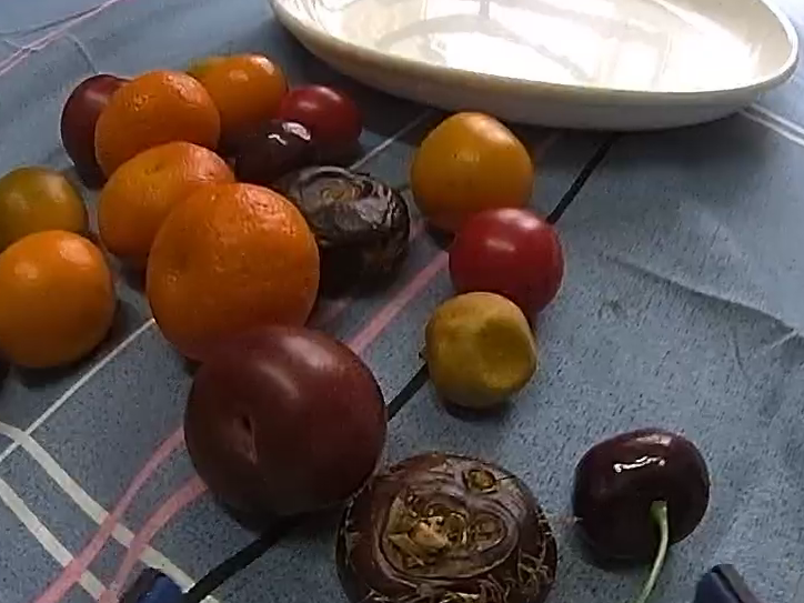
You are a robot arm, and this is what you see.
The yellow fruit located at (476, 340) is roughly 2.5 centimetres across.
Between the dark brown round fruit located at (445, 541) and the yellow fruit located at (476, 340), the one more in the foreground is the dark brown round fruit.
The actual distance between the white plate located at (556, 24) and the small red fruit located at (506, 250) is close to 20.7 centimetres.
